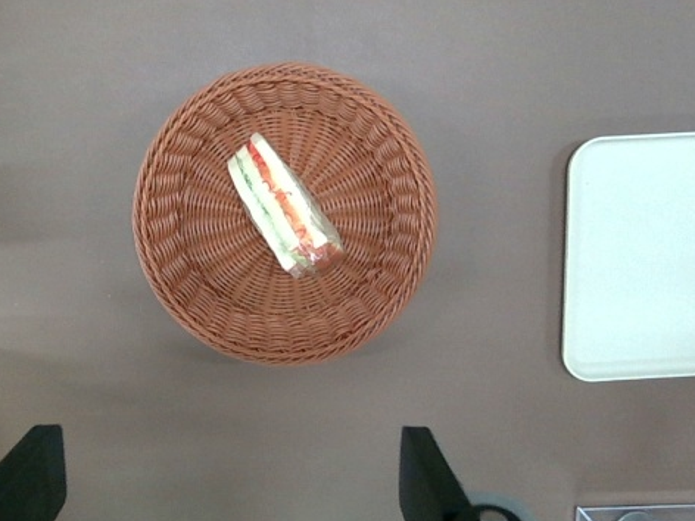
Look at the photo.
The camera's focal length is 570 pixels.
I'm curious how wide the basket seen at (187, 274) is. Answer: About 11.5 in.
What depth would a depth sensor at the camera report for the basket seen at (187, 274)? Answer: About 23.5 in.
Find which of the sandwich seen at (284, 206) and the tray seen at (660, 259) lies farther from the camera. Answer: The tray.
